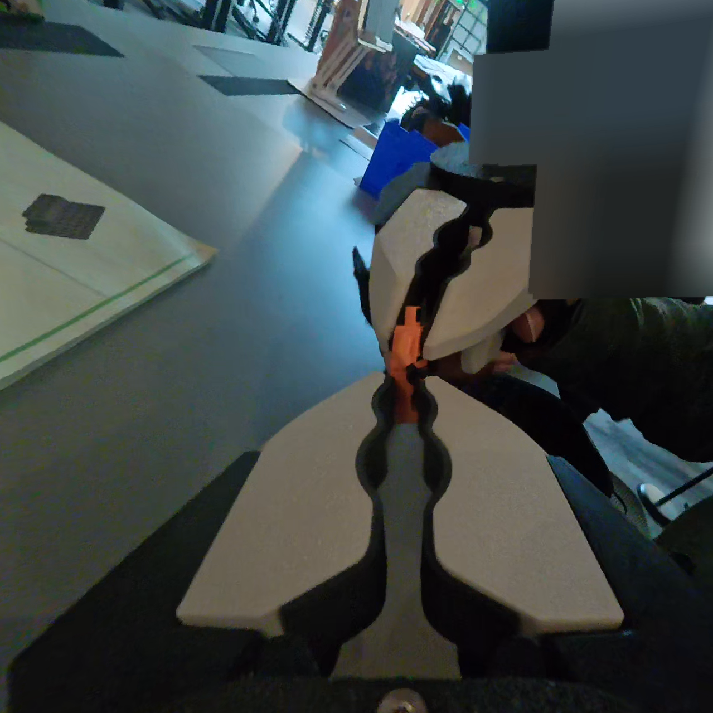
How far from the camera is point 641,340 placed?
1.092 feet

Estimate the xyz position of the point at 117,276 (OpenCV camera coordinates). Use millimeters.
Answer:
(-128, -40, 274)

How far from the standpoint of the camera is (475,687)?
0.05 metres

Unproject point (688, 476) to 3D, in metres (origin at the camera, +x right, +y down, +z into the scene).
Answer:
(1.974, 0.710, 2.351)

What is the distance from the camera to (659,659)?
0.05 meters

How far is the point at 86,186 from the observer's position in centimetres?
32.7

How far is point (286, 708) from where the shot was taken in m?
0.05

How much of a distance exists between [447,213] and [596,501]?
137 mm

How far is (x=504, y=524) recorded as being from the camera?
73 mm

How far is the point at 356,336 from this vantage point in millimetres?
355

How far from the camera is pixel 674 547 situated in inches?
10.10

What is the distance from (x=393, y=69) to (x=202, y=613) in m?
1.57

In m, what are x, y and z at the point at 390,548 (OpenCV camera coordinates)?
(0.019, 0.099, 0.218)

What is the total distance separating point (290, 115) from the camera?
0.88 meters
